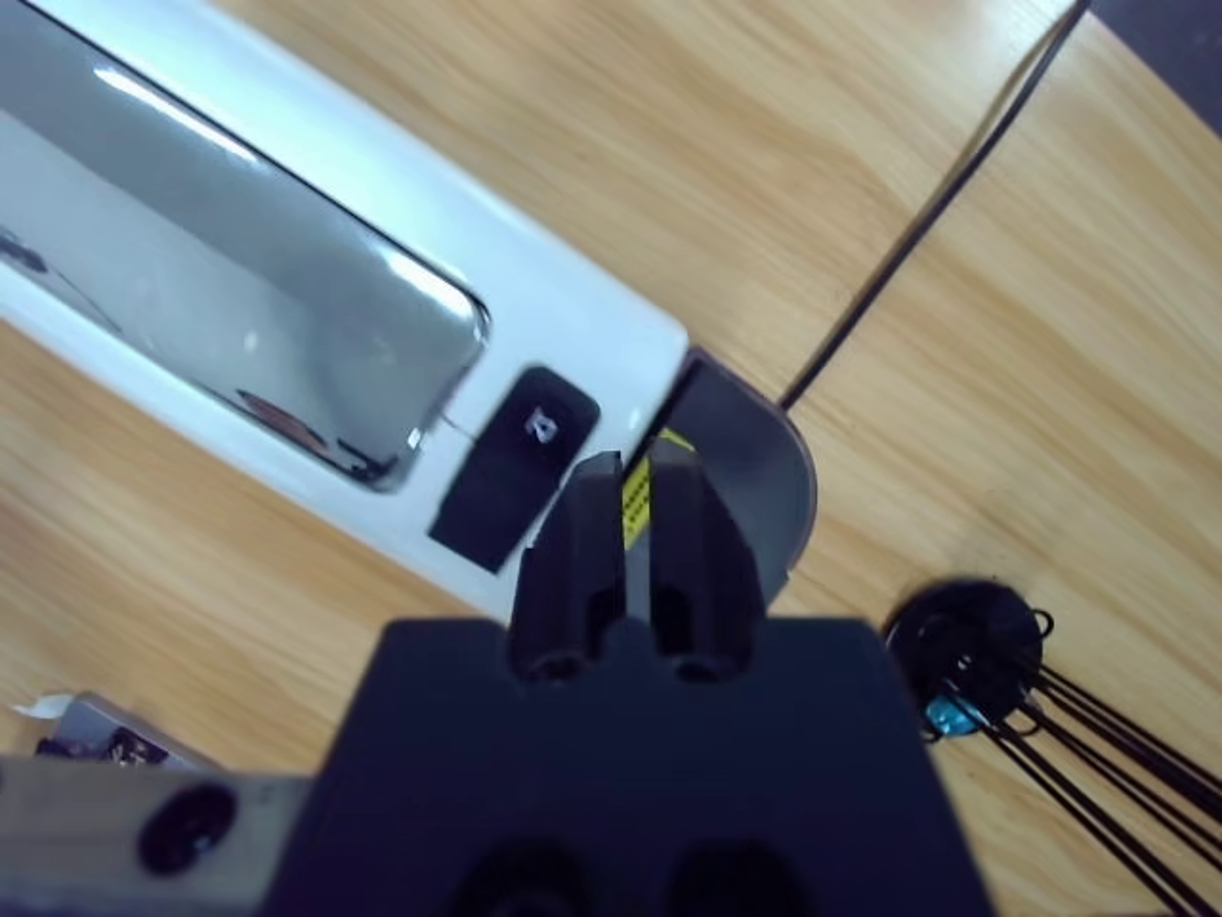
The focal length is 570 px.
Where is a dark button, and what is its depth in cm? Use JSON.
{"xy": [512, 461], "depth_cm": 12.7}
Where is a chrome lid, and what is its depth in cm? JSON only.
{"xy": [251, 308], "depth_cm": 12.3}
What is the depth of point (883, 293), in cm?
34.0
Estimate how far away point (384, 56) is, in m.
0.308
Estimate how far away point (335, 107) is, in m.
0.129
